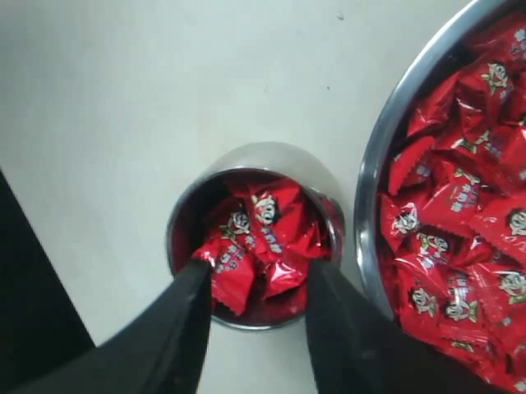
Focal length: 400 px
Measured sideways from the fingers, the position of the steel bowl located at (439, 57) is 7.4 cm right.
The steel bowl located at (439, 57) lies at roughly 16.7 cm from the camera.
